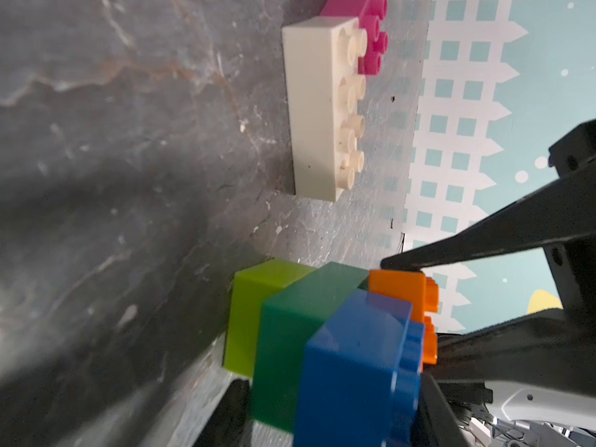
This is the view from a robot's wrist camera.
Relative to the hand, does the lime brick at (260, 281) fall on the left or right? In the photo, the lime brick at (260, 281) is found to the left of the gripper.
how far forward along the gripper's axis is the lime brick at (260, 281) relative to the finger tips
In inches, please. Depth-wise, along the approach, the lime brick at (260, 281) lies in front of the fingers by 1.1 inches.
How far is the lime brick at (260, 281) displaced vertically from the end effector's aim, in the end effector frame? In inches, please. The tool-frame vertical offset from the gripper line to the lime brick at (260, 281) comes out to 0.7 inches up.
